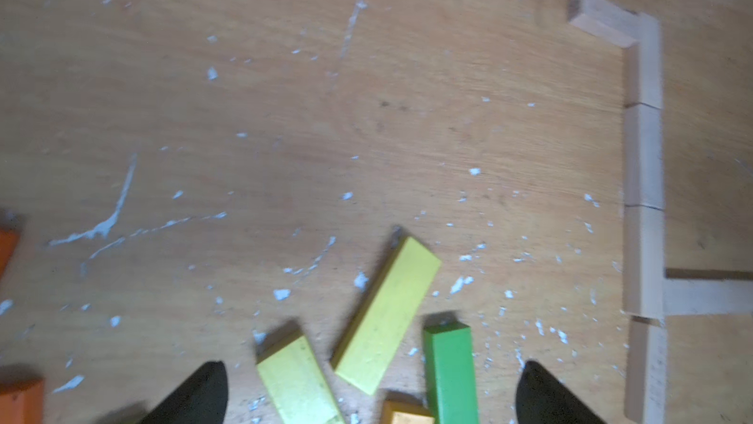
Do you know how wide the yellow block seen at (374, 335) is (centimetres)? 3.1cm
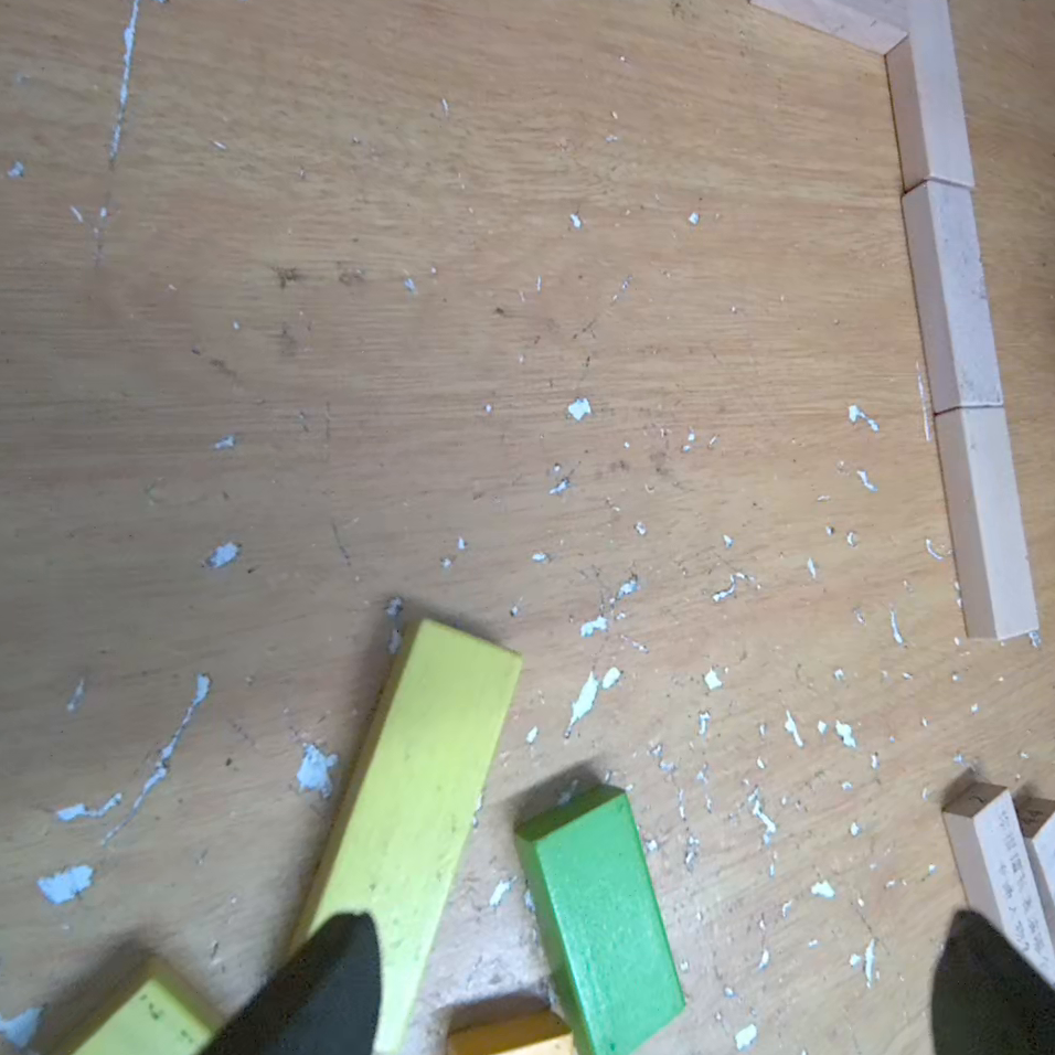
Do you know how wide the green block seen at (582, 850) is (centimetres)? 3.2cm
